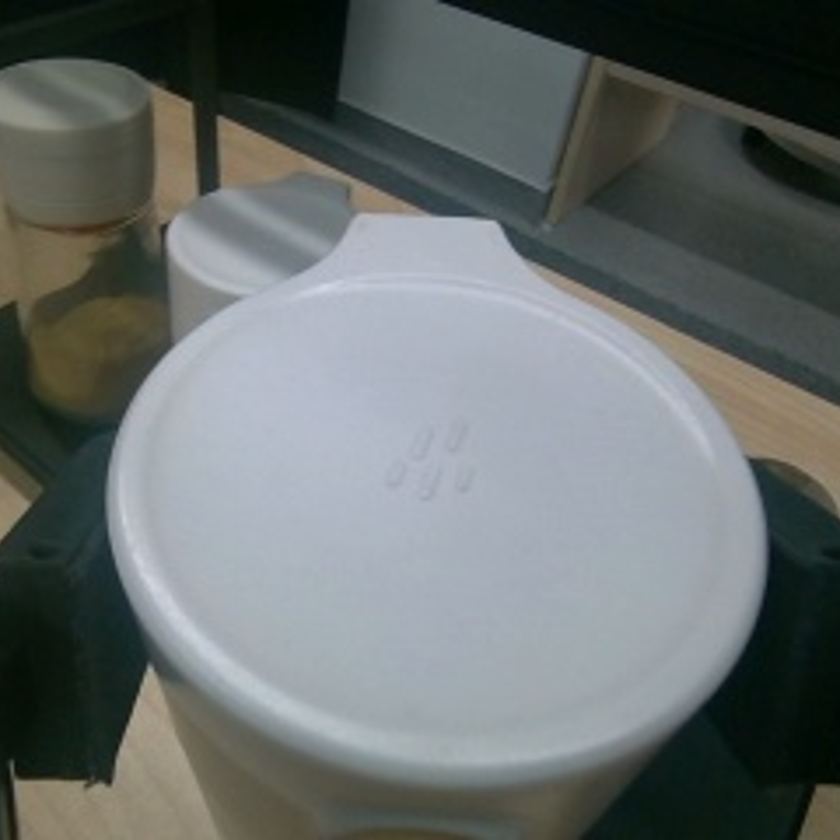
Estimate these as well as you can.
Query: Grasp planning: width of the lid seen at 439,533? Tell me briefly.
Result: Side to side, the width of the lid seen at 439,533 is about 63 millimetres.
